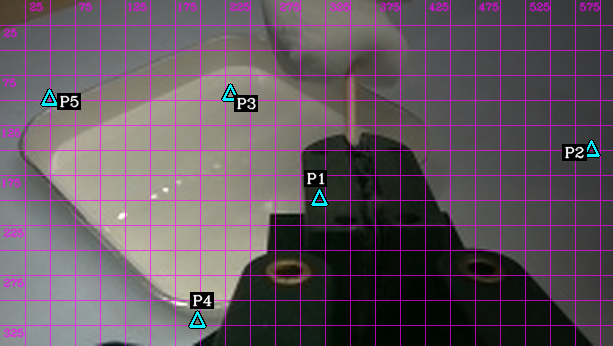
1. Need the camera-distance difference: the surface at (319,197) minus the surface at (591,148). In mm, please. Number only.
-200
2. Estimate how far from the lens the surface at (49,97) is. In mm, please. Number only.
303
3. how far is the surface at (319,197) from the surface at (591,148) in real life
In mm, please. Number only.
248
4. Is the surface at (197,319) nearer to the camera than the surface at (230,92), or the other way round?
surface at (197,319)
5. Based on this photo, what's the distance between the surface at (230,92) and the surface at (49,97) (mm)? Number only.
100
